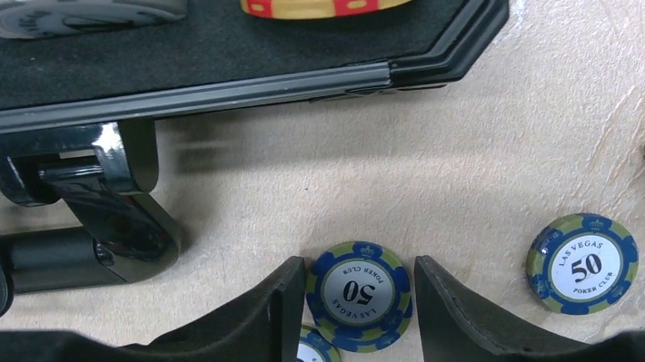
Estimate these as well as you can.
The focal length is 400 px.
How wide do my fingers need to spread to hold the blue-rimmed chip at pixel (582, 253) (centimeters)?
3.9

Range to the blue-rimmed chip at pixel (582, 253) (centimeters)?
14.5

